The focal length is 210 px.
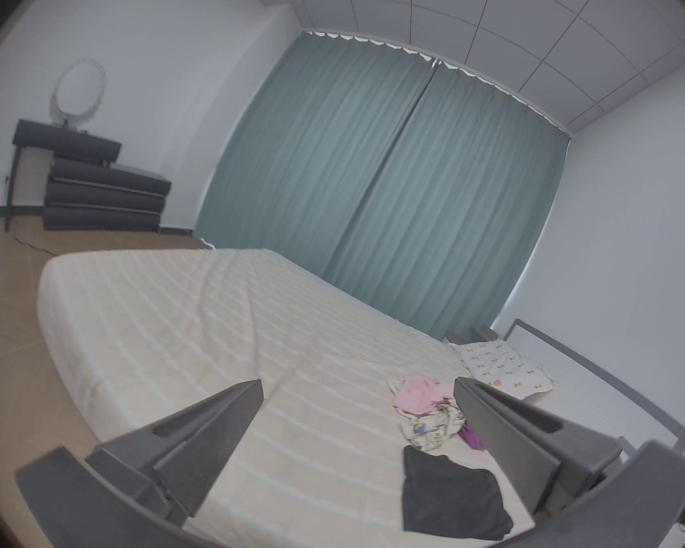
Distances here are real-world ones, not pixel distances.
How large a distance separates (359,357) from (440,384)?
0.32 metres

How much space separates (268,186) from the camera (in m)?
2.01

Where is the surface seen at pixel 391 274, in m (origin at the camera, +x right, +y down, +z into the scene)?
(0.435, 0.004, 1.844)

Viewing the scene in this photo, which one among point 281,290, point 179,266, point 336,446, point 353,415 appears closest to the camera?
point 336,446

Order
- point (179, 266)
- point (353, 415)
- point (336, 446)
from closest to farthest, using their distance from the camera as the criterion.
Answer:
point (336, 446)
point (353, 415)
point (179, 266)

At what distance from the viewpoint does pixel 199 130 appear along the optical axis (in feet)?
5.46

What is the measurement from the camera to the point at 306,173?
191.0cm

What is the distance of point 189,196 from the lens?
2002 mm

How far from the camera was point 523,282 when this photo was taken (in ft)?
4.86

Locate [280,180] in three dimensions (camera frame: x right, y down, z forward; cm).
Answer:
(-61.3, -92.1, 197.1)

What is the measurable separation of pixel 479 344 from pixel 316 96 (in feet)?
8.90

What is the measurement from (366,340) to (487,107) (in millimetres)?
2372

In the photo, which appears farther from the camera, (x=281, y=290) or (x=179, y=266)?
(x=281, y=290)

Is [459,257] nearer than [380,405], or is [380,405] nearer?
[380,405]

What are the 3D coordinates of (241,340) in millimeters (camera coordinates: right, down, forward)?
(-301, 193, 582)

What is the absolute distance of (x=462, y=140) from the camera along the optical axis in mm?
1571

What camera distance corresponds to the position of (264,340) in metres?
0.63

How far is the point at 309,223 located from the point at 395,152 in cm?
101.2

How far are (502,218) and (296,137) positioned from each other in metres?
2.09

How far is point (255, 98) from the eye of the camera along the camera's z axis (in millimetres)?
1919

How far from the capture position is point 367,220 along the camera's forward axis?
183.9 centimetres

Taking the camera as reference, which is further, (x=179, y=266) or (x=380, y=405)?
(x=179, y=266)

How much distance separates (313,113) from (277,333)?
6.964 feet
